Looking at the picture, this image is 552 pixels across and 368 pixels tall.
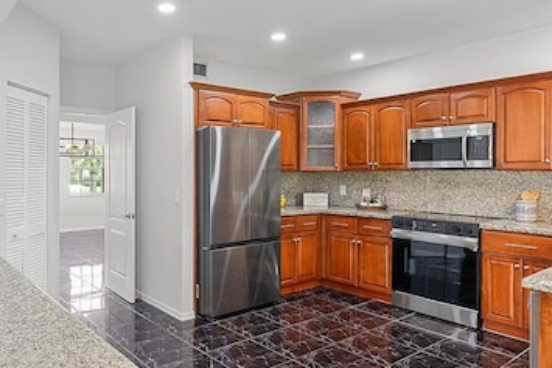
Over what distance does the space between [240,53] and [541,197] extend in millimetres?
3266

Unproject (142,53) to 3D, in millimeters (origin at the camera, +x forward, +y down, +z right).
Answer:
(4427, -1454, -1496)

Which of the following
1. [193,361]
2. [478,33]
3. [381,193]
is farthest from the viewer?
[381,193]

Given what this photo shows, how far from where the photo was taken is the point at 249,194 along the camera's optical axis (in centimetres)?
426

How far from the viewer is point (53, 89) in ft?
11.3

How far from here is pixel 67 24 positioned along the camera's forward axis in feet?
11.2

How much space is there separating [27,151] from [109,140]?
1.50m

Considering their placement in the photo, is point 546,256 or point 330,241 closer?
point 546,256

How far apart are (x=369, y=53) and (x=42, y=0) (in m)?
3.50

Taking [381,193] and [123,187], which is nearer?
[123,187]

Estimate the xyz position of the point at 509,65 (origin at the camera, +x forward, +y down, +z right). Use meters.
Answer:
(4.59, -1.16, 2.20)

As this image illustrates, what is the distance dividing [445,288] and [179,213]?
2.58 metres

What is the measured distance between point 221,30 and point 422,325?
3.29 meters

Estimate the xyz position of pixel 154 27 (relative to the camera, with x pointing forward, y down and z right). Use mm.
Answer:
(3675, -1446, -1124)

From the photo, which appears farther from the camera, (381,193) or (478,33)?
(381,193)

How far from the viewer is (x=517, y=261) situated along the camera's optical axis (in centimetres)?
399

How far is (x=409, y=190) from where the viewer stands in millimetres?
5267

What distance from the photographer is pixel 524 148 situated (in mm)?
4260

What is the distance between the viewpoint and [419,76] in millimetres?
5206

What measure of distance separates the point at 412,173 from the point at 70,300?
4132 mm

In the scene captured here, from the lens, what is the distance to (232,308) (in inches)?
163

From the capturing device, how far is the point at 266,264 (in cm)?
444

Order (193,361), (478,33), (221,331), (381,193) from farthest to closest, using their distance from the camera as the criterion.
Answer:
(381,193)
(478,33)
(221,331)
(193,361)
